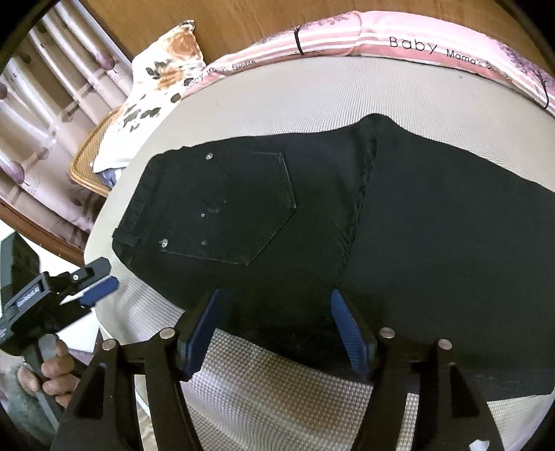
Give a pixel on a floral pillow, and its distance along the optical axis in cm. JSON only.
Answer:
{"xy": [159, 76], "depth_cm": 55.3}

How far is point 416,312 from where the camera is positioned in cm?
11.4

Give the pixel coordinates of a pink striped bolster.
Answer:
[381,38]

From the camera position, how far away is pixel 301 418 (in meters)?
0.111

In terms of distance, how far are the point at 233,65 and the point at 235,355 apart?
59.0 centimetres

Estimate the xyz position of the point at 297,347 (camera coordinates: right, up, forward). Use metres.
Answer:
(0.015, -0.078, 0.134)

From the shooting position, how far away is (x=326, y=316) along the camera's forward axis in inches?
5.36

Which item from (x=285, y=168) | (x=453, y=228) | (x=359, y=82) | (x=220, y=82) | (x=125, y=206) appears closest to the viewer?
(x=453, y=228)

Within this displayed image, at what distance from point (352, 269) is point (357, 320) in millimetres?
67

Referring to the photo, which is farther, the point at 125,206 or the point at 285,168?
the point at 125,206

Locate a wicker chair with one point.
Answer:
(86, 163)

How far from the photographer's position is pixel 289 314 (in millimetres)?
146

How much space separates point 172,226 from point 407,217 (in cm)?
23.0

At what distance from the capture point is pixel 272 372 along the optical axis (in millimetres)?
134

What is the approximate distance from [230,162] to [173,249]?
11.6 centimetres

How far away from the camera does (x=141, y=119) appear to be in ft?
1.726

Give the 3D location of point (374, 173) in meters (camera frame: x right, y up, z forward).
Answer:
(0.084, 0.053, 0.164)

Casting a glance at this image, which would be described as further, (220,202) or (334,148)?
(220,202)

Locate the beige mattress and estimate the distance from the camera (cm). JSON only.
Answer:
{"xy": [311, 93], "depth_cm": 26.8}

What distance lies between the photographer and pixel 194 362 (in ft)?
0.219

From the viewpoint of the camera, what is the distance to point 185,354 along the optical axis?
6.4cm
